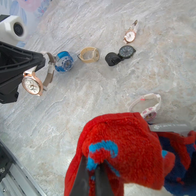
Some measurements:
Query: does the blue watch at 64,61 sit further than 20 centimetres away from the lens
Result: Yes
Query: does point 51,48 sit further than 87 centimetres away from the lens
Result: No
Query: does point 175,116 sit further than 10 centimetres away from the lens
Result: Yes
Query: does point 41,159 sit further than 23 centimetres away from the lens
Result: Yes
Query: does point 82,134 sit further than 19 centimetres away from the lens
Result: No
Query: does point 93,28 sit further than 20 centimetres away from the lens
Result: Yes
